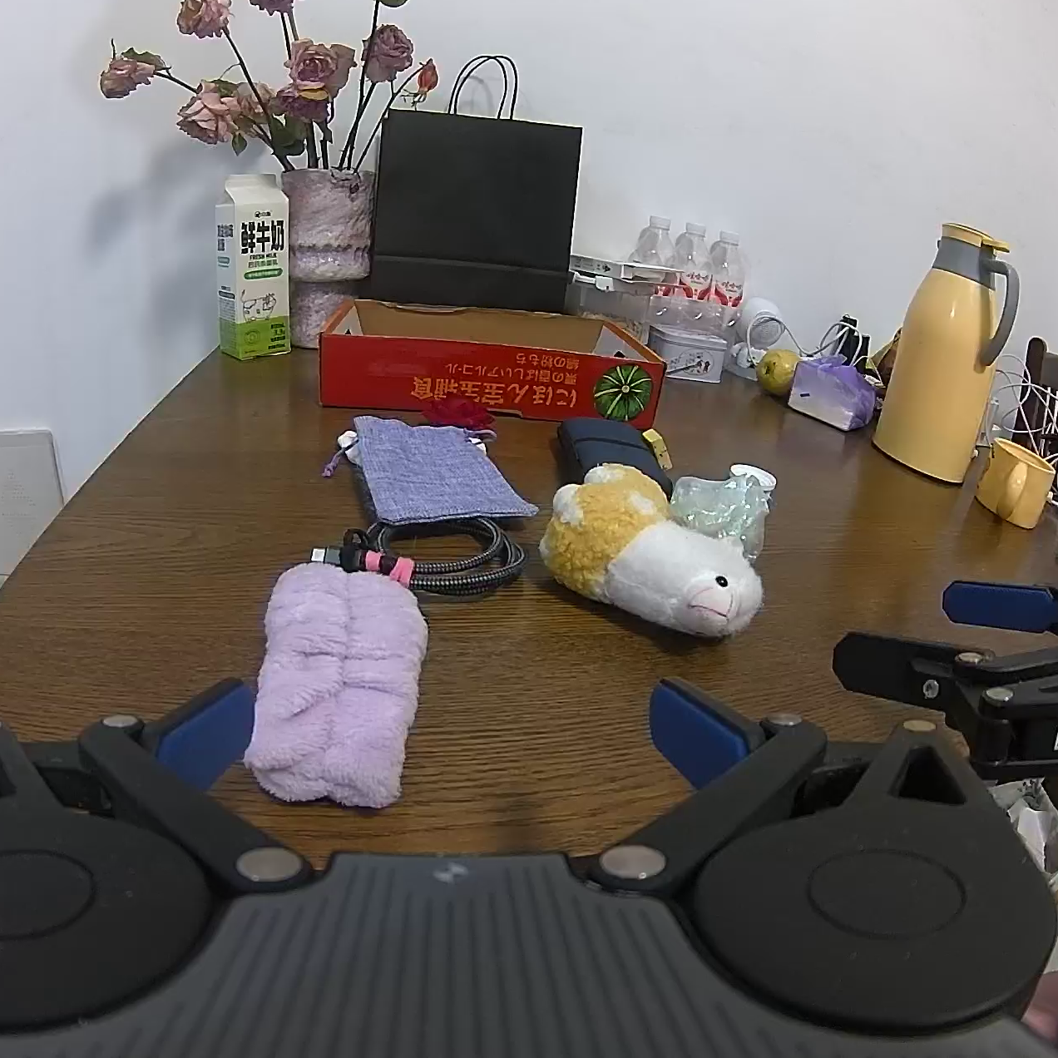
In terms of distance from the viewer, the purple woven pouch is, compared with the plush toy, farther.
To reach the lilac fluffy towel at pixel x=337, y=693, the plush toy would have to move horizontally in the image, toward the left.
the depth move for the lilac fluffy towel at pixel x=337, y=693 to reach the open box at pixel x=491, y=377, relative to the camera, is farther
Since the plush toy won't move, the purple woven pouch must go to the right in the image to meet it.
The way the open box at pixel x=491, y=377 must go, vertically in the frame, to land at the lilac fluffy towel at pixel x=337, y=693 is down.
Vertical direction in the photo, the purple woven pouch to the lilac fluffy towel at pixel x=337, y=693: down.
